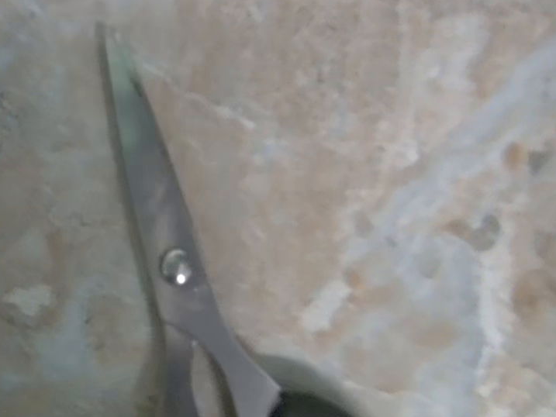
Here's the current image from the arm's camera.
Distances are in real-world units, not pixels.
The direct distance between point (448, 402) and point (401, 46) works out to 2.4 inches.
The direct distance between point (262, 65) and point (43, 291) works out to 2.2 inches.
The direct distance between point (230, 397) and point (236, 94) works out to 2.0 inches.
